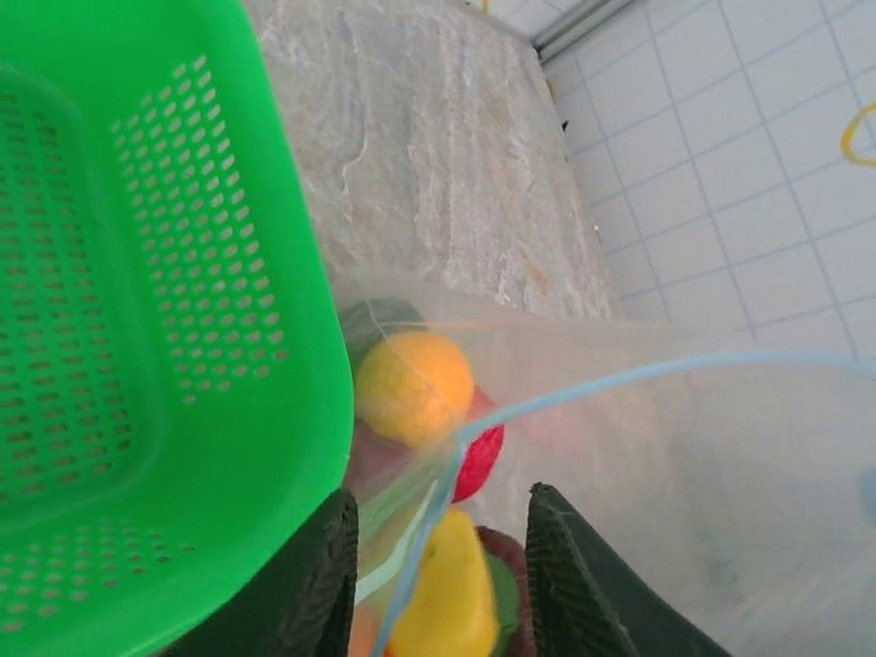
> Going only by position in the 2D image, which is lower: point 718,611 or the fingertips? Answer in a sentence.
Point 718,611 is lower in the 2D image.
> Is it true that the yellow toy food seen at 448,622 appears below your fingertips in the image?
Yes.
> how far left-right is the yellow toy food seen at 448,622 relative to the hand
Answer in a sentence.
With respect to the gripper tips, the lateral displacement of the yellow toy food seen at 448,622 is 0.003 metres right.
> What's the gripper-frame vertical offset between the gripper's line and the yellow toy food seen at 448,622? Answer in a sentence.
The TCP, moving up or down in the tool frame to center on the yellow toy food seen at 448,622, needs to go 0.118 metres down.
